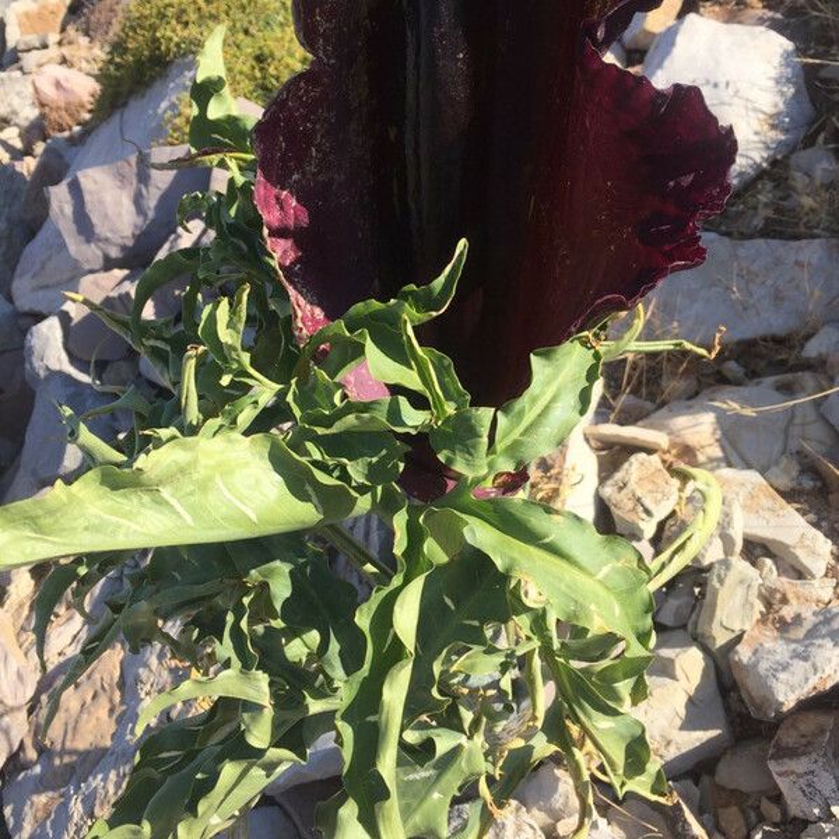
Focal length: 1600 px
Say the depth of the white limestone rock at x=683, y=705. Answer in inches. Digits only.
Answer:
46.7
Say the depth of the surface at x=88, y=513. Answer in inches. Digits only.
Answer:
27.5
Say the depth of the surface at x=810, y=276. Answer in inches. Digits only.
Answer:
59.3
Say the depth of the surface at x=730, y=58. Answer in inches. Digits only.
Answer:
67.0
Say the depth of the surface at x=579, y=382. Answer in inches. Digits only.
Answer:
30.9
